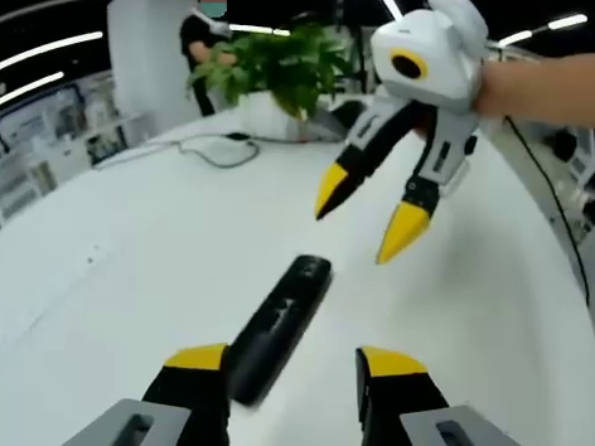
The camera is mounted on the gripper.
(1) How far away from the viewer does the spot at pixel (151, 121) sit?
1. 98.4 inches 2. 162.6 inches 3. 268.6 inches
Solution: 1. 98.4 inches
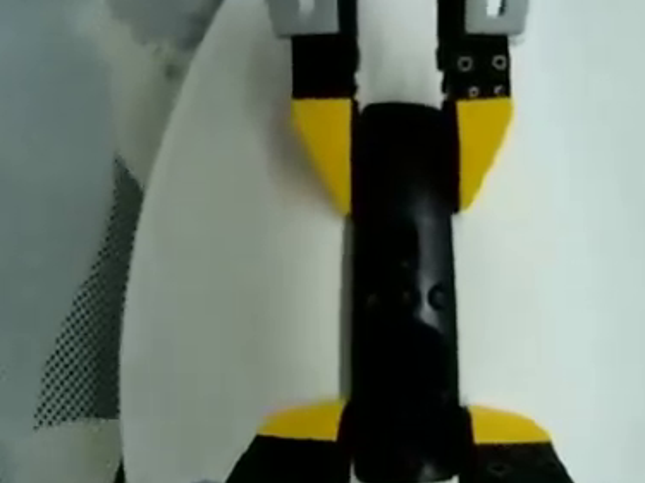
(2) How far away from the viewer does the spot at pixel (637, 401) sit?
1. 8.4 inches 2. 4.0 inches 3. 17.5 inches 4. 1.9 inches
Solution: 2. 4.0 inches
